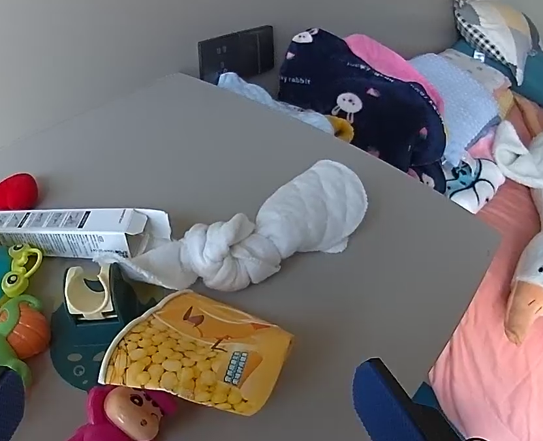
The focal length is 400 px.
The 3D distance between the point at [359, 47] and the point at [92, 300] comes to 62.4 centimetres.
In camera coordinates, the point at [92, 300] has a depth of 21.4 centimetres.
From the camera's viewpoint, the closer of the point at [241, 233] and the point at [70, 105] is the point at [241, 233].
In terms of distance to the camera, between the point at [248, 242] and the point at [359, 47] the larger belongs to the point at [359, 47].
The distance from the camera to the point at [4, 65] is 36.6 centimetres.
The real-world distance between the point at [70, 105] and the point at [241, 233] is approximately 35.0 centimetres.
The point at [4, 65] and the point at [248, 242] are 36.4 centimetres apart.
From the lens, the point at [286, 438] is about 20.3 centimetres away.
